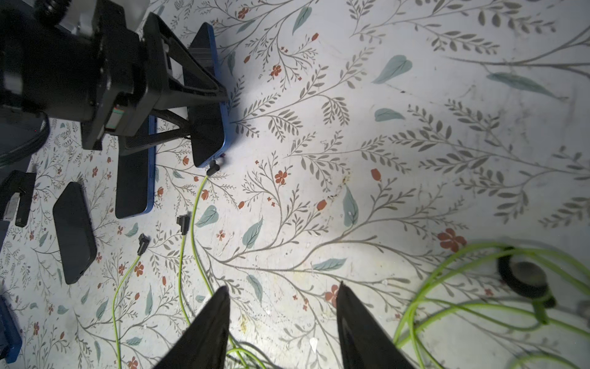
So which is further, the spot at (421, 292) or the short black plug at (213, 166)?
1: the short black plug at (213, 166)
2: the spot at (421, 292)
1
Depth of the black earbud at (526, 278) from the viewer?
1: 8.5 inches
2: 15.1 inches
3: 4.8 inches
3
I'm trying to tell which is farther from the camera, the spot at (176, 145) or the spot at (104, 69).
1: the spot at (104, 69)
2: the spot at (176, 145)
2
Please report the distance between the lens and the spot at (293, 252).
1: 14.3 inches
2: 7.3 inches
2
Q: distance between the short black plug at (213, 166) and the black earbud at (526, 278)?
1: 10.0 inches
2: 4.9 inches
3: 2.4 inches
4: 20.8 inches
1
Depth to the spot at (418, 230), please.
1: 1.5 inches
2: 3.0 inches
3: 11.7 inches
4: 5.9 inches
4
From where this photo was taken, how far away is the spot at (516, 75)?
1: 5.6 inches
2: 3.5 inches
1
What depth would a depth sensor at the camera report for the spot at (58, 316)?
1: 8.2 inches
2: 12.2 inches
2
